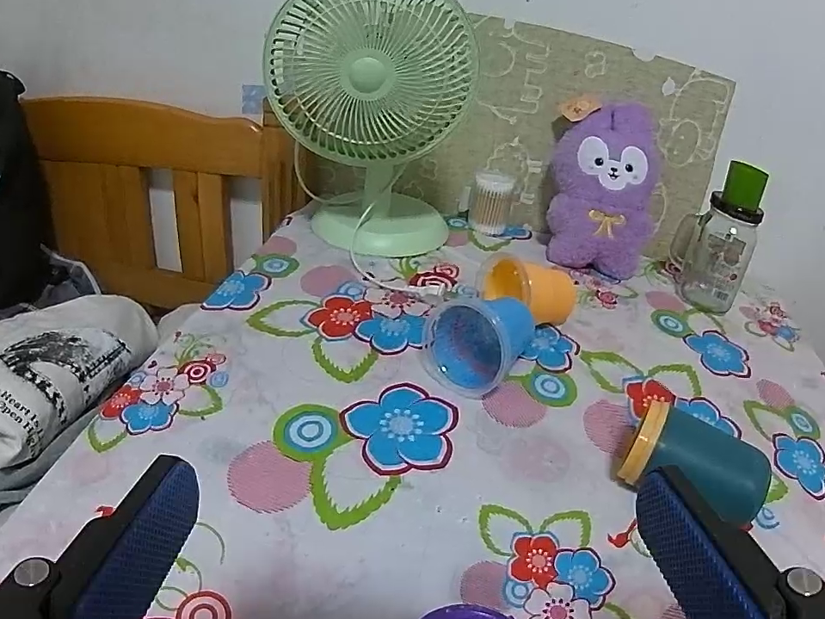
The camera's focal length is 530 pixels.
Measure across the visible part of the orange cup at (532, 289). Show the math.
Actual size ≈ 9.6 cm
Edge pixels: (482, 272), (573, 304)
Size in pixels = √((573 - 482)² + (304 - 272)²) = 96 px
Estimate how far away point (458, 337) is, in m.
0.44
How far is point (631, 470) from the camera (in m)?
0.33
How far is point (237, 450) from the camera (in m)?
0.34
